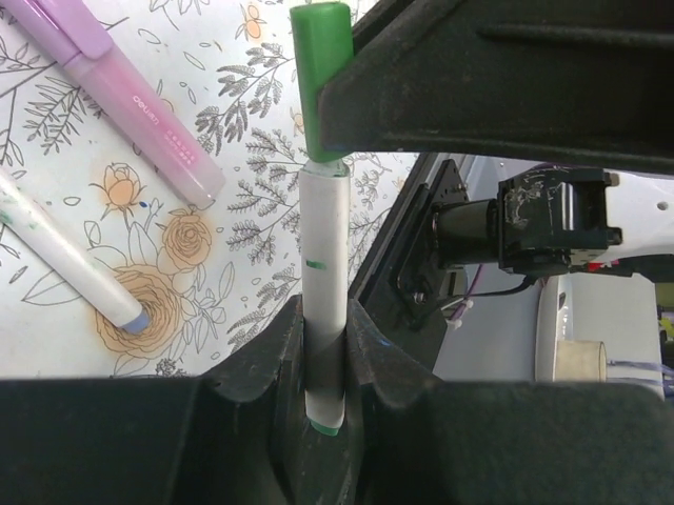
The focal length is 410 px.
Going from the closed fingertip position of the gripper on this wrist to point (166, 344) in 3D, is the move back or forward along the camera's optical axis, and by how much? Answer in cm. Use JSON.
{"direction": "forward", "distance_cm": 4.2}

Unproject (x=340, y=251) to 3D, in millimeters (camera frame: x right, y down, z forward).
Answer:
(3, -1, 104)

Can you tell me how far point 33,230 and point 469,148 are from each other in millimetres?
148

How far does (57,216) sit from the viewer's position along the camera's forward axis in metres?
0.159

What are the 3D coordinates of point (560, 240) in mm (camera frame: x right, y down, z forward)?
(178, -12, 315)

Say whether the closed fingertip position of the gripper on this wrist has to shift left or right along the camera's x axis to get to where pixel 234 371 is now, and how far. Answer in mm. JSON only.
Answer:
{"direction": "left", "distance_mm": 17}

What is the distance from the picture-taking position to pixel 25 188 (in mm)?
152

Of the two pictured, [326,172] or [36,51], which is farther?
[36,51]

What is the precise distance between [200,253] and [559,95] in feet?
0.565

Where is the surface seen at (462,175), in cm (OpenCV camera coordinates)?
(16.4, -9.9, 50.3)

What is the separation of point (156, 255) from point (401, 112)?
14.7 cm

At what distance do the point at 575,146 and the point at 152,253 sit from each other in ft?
0.555

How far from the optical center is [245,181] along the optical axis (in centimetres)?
23.6

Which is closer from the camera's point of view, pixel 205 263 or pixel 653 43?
pixel 653 43

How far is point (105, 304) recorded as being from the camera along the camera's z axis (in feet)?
0.537

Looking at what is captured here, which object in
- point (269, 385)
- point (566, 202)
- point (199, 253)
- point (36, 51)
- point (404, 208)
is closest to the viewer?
point (269, 385)

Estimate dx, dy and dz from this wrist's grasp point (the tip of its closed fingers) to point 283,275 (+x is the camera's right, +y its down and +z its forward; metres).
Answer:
(-0.026, -0.006, 0.105)

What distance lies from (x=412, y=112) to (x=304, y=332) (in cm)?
6.4

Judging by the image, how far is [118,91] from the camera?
16.8 cm

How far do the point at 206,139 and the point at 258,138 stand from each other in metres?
0.037

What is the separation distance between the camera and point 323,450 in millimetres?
273

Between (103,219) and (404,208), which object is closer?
(103,219)

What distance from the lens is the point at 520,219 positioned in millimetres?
336

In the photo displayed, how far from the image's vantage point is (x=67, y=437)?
3.1cm

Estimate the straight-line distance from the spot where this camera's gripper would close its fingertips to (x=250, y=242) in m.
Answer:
0.100

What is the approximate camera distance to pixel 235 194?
22.9 cm

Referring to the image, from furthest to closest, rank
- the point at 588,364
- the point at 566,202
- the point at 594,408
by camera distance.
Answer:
1. the point at 588,364
2. the point at 566,202
3. the point at 594,408
